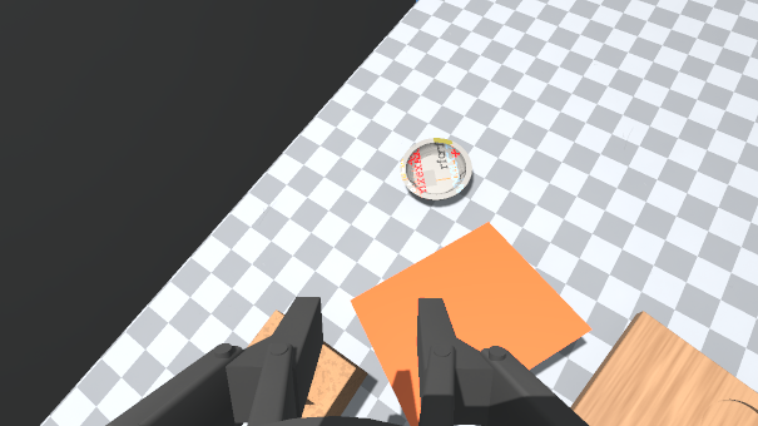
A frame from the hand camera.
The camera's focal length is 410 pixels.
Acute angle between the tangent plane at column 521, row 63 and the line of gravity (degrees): 90
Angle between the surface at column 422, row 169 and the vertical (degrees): 89
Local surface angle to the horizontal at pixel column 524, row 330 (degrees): 20
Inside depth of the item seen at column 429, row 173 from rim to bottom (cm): 1.0
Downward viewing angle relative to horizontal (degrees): 64
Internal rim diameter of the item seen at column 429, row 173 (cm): 5.0
